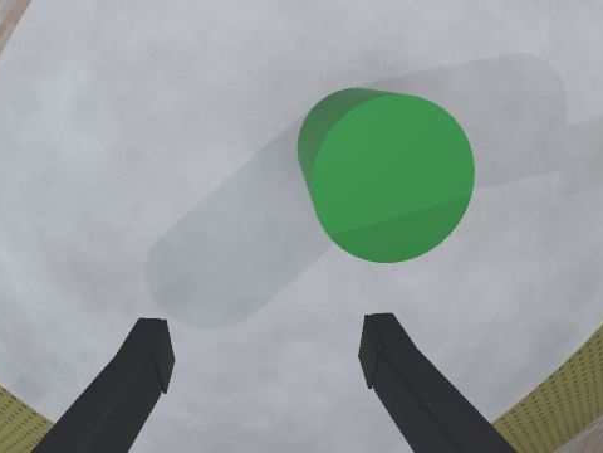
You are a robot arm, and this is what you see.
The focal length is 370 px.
the point at 229,50 to the cylinder near 385,173 dist:
3.4 inches
the point at 446,62 to the point at 588,66 dist:
4.0 inches
the point at 395,243 to the point at 285,50 dist:
3.6 inches
the point at 210,428 to the point at 97,39 dist:
10.1 inches
the cylinder near 385,173 camera distance:
4.4 inches
depth order the point at 210,428 vs the point at 97,39 - farther:
the point at 210,428
the point at 229,50 camera range:
5.7 inches
the point at 446,62 distance from viewpoint:
6.0 inches
